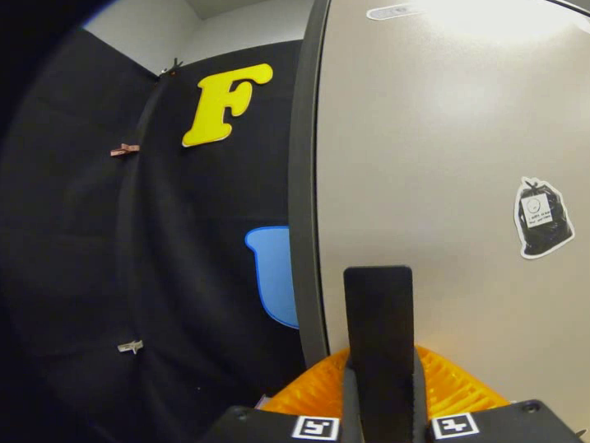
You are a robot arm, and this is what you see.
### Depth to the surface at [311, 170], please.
160 millimetres

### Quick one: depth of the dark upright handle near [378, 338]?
104 millimetres

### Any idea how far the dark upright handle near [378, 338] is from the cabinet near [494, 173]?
122 millimetres

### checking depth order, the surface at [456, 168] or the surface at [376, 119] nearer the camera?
the surface at [456, 168]

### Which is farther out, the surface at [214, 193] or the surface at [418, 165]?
the surface at [214, 193]

